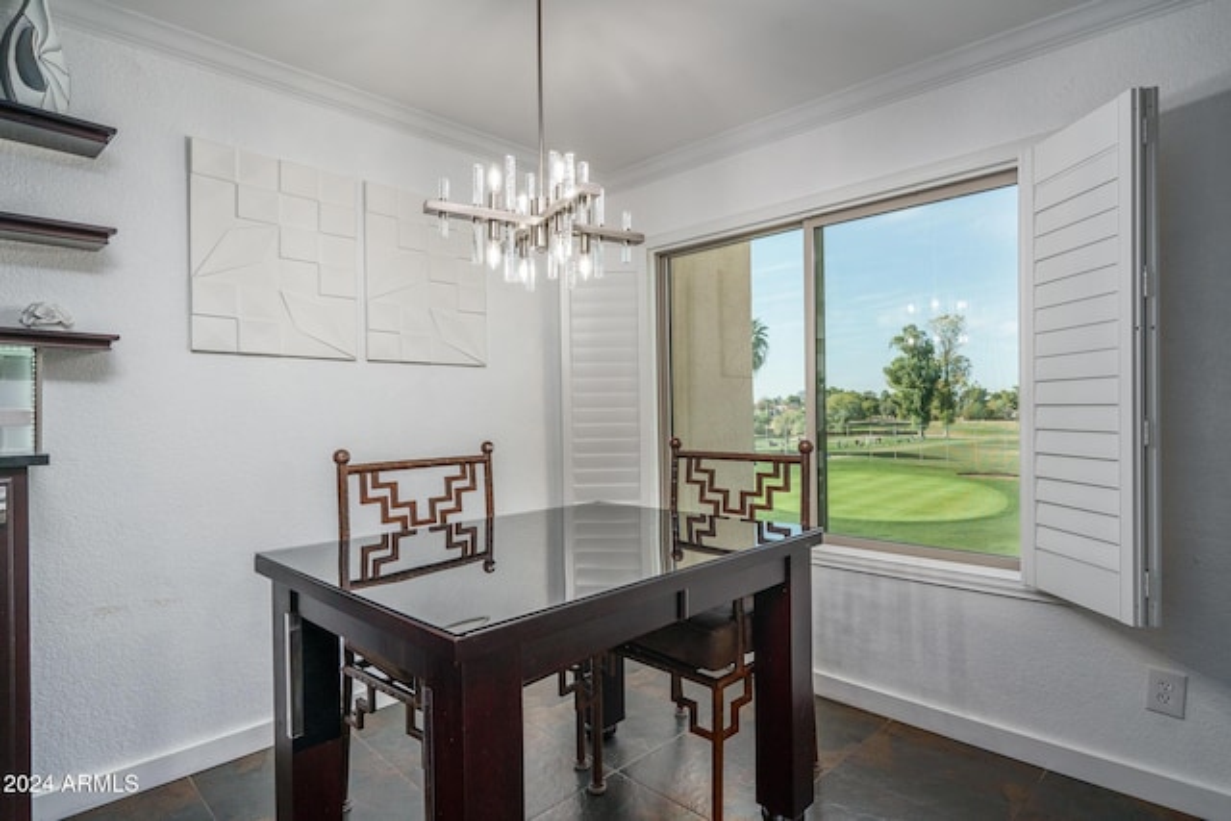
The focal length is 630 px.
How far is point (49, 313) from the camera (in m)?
1.77
